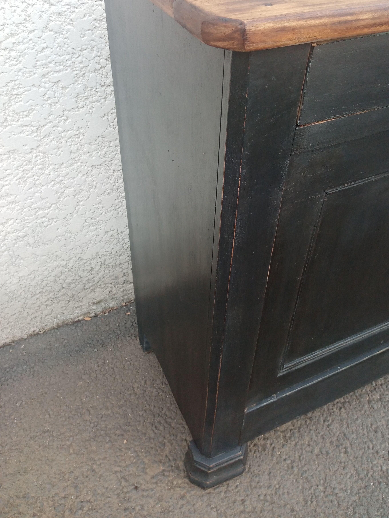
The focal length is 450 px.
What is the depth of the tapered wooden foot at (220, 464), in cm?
101.5
